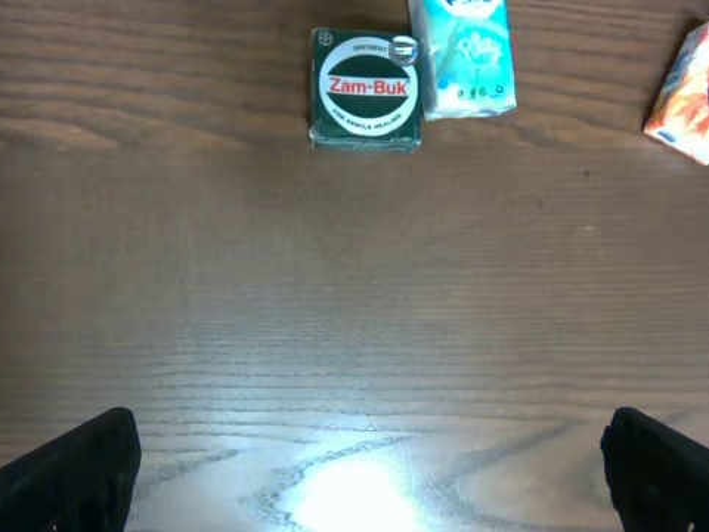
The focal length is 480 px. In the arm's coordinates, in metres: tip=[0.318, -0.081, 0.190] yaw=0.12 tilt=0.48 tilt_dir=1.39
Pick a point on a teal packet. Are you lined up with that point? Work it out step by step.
Teal packet: pixel (461, 27)
Spot straight below the gripper: (316, 321)
Offset right in the image ≈ 0.077 m
Offset up in the image ≈ 0.168 m
Image right, in the arm's axes = (cos(yaw), sin(yaw)) = (cos(0.12), sin(0.12)) = (0.993, 0.120)
Image up, in the arm's axes = (-sin(yaw), cos(yaw)) = (-0.120, 0.993)
Move = offset right × image right + offset up × image up = 0.077 × (0.993, 0.120) + 0.168 × (-0.120, 0.993) = (0.056, 0.176) m
Goal = tip + move = (0.318, -0.081) + (0.056, 0.176) = (0.374, 0.095) m
Distance to move = √(0.056² + 0.176²) = 0.185 m
Lined up (within 0.02 m)? 0.185 ≥ 0.02, so no
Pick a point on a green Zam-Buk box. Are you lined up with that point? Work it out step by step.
Green Zam-Buk box: pixel (367, 95)
Spot straight below the gripper: (316, 321)
Offset right in the image ≈ 0.025 m
Offset up in the image ≈ 0.131 m
Image right, in the arm's axes = (cos(yaw), sin(yaw)) = (cos(0.12), sin(0.12)) = (0.993, 0.120)
Image up, in the arm's axes = (-sin(yaw), cos(yaw)) = (-0.120, 0.993)
Move = offset right × image right + offset up × image up = 0.025 × (0.993, 0.120) + 0.131 × (-0.120, 0.993) = (0.009, 0.133) m
Goal = tip + move = (0.318, -0.081) + (0.009, 0.133) = (0.327, 0.052) m
Distance to move = √(0.009² + 0.133²) = 0.133 m
Lined up (within 0.02 m)? 0.133 ≥ 0.02, so no
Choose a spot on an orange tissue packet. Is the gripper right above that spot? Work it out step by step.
Orange tissue packet: pixel (705, 130)
Spot straight below the gripper: (316, 321)
Offset right in the image ≈ 0.235 m
Offset up in the image ≈ 0.121 m
Image right, in the arm's axes = (cos(yaw), sin(yaw)) = (cos(0.12), sin(0.12)) = (0.993, 0.120)
Image up, in the arm's axes = (-sin(yaw), cos(yaw)) = (-0.120, 0.993)
Move = offset right × image right + offset up × image up = 0.235 × (0.993, 0.120) + 0.121 × (-0.120, 0.993) = (0.219, 0.148) m
Goal = tip + move = (0.318, -0.081) + (0.219, 0.148) = (0.537, 0.067) m
Distance to move = √(0.219² + 0.148²) = 0.264 m
Lined up (within 0.02 m)? 0.264 ≥ 0.02, so no
